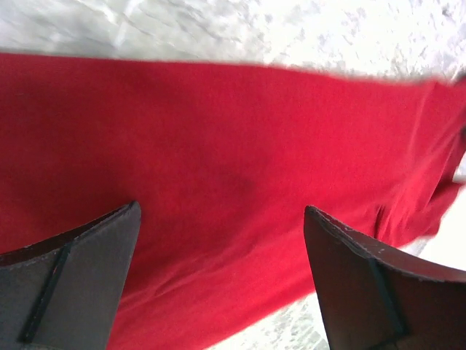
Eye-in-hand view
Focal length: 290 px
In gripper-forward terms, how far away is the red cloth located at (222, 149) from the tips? 3.9 centimetres
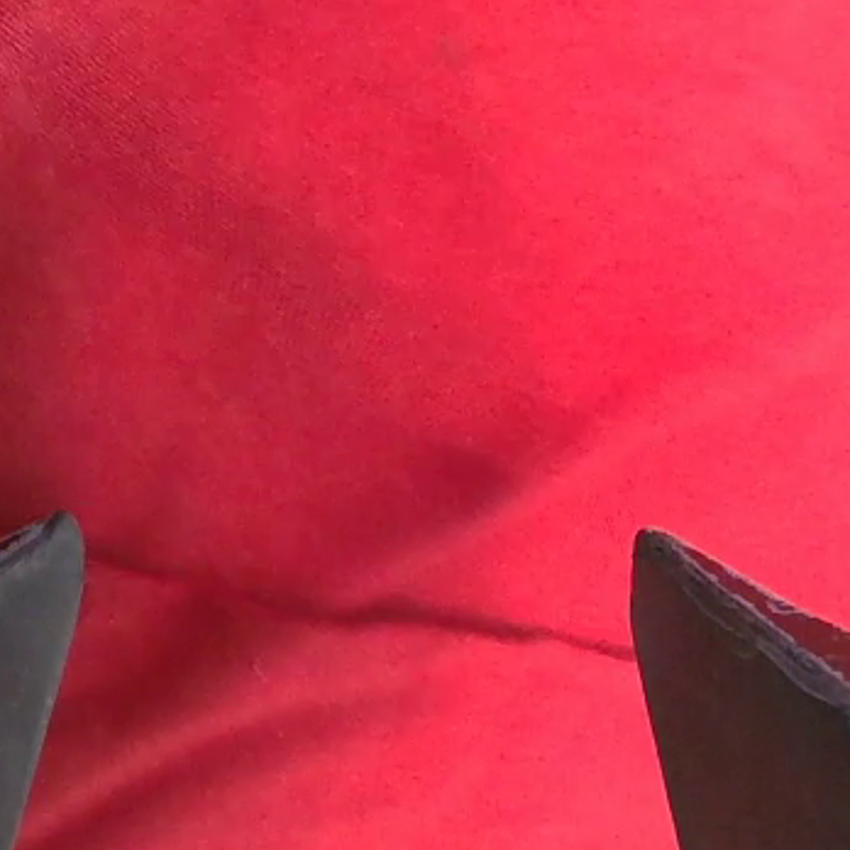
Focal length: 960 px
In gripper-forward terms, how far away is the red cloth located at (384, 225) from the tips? 5.2 centimetres
